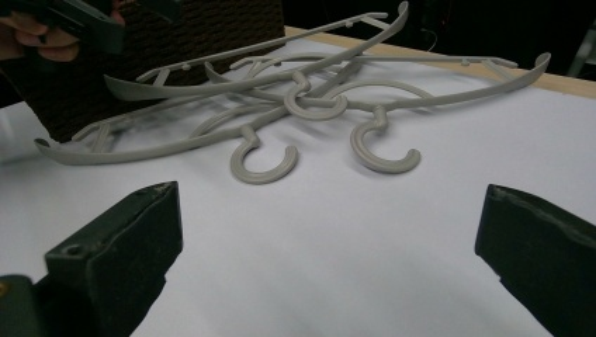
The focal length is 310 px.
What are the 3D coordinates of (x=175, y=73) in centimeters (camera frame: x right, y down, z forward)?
(-16.8, -13.0, 41.7)

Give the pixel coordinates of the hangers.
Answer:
(309, 98)

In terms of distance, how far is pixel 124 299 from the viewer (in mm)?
66

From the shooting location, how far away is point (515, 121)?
29.7 centimetres

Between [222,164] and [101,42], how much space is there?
0.137 m

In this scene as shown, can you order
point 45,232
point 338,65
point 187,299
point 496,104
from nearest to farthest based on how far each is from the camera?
point 187,299
point 45,232
point 496,104
point 338,65

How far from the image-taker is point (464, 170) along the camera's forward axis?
0.837 ft

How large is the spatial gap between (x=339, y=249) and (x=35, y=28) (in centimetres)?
31.4

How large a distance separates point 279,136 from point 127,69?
0.216 meters

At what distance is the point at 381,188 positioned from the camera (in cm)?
25.1

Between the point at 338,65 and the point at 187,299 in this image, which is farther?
the point at 338,65

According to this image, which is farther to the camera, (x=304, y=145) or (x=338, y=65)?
(x=338, y=65)

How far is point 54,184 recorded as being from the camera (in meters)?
0.312

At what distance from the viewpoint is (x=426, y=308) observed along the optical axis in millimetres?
176

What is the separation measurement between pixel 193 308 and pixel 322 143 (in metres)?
0.184

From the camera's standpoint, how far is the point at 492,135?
0.935 feet

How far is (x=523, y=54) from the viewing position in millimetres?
1211

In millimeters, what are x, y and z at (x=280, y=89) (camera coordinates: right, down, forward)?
(-23, -106, 409)
